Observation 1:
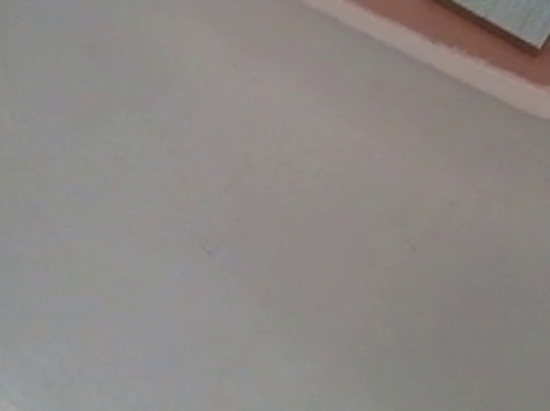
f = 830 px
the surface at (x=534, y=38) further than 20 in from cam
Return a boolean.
False

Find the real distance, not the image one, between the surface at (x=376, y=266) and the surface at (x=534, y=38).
2.1 in.

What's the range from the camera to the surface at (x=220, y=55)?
7.4 in.

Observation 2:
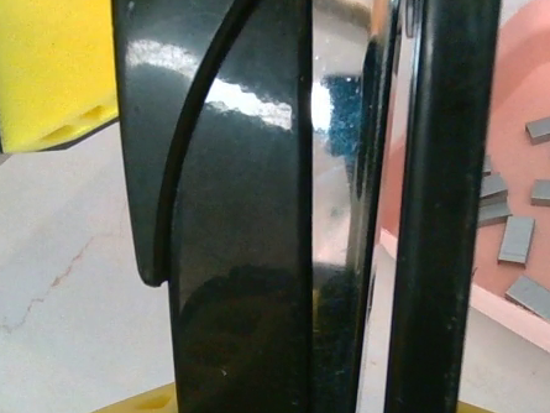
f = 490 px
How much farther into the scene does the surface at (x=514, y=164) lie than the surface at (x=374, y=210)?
7.7 in.

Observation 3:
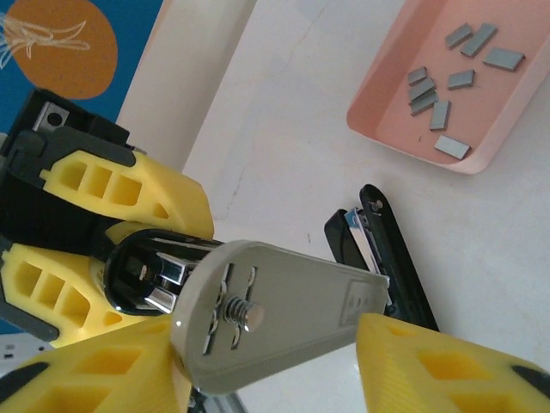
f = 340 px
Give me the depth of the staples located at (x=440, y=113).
11.6 in.

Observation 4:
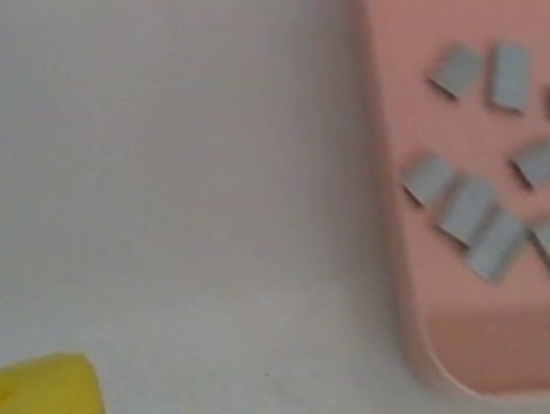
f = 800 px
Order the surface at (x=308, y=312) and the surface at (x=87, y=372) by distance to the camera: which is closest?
The surface at (x=87, y=372).

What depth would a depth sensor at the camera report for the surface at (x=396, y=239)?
9.6 in.

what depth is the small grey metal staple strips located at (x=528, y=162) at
10.8 in.

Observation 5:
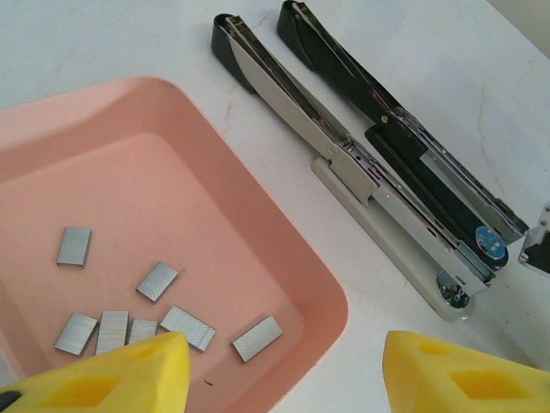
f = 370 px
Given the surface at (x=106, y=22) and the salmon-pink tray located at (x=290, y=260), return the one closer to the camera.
The salmon-pink tray located at (x=290, y=260).

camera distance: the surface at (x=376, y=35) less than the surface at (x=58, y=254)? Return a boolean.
False

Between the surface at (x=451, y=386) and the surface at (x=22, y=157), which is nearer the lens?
The surface at (x=451, y=386).

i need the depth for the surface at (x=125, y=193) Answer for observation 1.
7.4 in.

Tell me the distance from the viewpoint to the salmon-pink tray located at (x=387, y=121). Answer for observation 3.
13.3 in.

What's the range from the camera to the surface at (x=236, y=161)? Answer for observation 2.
2.4 in.

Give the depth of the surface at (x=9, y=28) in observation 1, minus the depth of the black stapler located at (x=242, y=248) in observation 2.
5.4 in.

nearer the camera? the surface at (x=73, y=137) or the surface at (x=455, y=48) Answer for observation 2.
The surface at (x=455, y=48).

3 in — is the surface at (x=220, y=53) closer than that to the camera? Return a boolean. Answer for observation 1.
False

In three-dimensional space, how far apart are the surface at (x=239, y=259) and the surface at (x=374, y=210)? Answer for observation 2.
0.7 in.

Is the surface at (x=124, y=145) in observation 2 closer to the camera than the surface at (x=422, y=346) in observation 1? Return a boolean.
True

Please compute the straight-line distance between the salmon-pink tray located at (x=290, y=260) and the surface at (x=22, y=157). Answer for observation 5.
6.0 in.

